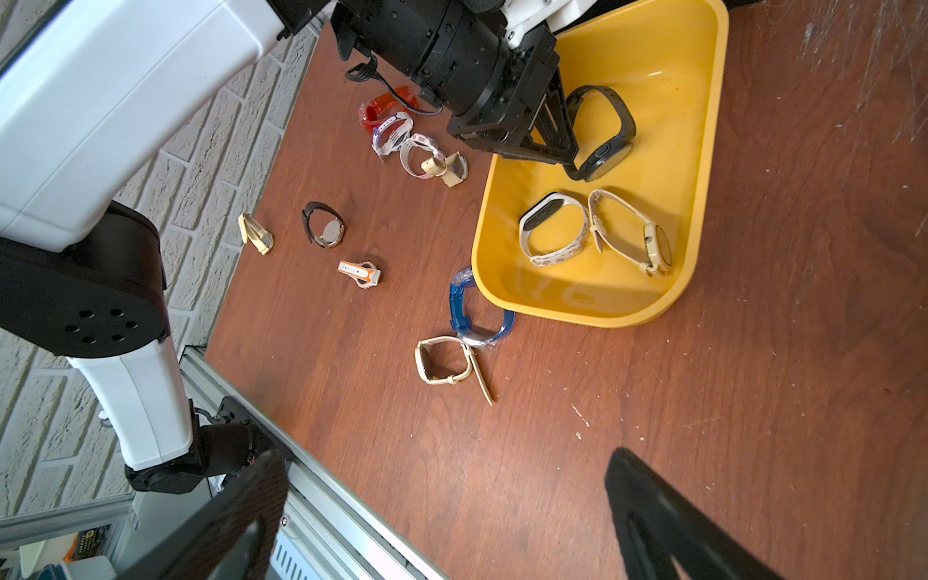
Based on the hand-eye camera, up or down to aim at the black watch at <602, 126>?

up

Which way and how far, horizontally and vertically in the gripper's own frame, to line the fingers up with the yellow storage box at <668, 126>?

right by 19.2 cm; up by 7.8 cm

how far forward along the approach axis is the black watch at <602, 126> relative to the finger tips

about 29.2 cm

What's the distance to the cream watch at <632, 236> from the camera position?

about 28.5 cm

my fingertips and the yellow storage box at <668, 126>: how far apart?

about 33.0 cm

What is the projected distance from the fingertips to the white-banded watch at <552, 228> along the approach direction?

about 25.2 cm

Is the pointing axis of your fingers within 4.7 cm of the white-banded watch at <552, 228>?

no

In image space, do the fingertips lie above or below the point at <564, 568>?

above

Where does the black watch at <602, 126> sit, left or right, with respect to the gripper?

right

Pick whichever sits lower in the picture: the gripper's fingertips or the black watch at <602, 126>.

the gripper's fingertips

